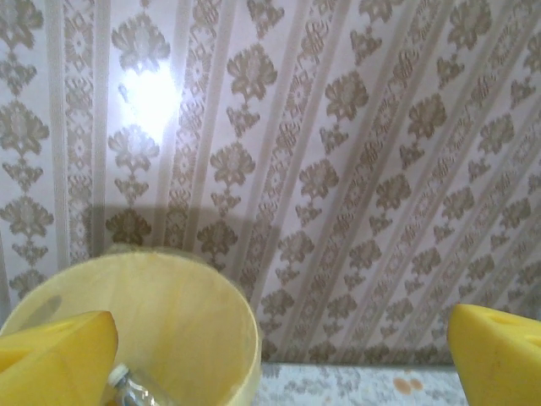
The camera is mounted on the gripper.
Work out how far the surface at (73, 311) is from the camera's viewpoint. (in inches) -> around 16.9 inches
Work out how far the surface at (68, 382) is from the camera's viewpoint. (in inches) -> around 3.0 inches
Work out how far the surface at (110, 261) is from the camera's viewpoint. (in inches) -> around 17.4 inches
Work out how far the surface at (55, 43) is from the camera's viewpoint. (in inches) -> around 15.3 inches
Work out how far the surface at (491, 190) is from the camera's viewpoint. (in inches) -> around 23.8 inches
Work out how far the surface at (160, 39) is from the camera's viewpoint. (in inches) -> around 15.9 inches
